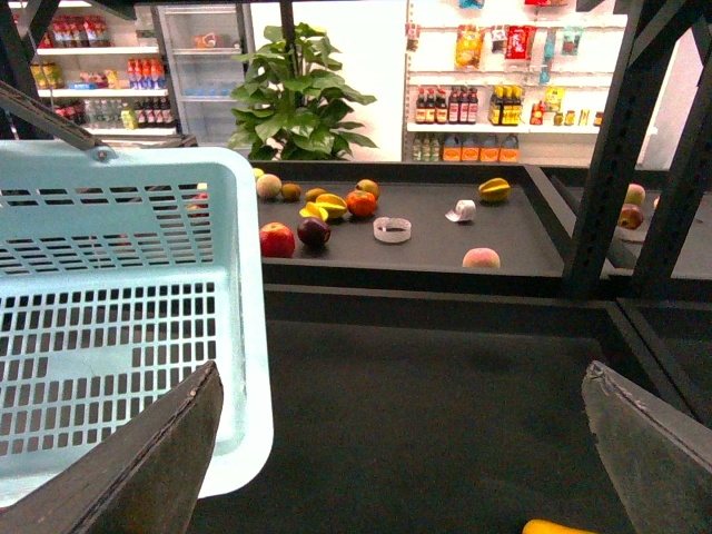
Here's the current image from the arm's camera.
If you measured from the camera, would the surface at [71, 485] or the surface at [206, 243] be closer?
The surface at [71, 485] is closer to the camera.
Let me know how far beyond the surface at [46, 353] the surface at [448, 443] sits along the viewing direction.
Around 0.15 m deeper.
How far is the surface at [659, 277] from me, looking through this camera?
0.76 m, roughly.
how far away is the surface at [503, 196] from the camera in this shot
Looks like 1.32 m.
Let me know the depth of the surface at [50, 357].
The depth is 0.45 m.
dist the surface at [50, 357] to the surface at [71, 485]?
The distance is about 0.48 m.
